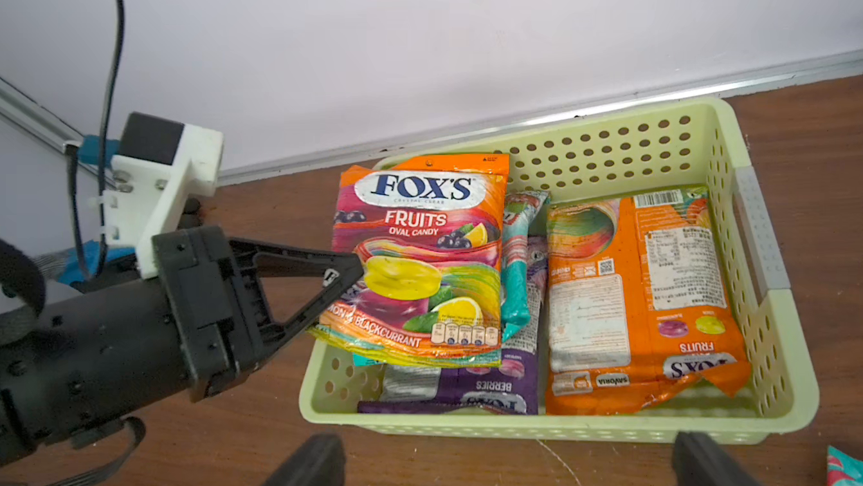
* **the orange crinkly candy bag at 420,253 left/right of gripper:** Left.
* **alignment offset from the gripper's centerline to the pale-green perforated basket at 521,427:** Right: 0.022 metres; down: 0.126 metres.
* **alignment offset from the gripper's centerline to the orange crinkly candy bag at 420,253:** Left: 0.046 metres; down: 0.076 metres.
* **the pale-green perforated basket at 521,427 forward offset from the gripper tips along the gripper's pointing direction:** 0.109 metres.
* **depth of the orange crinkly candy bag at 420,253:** 0.312 metres.
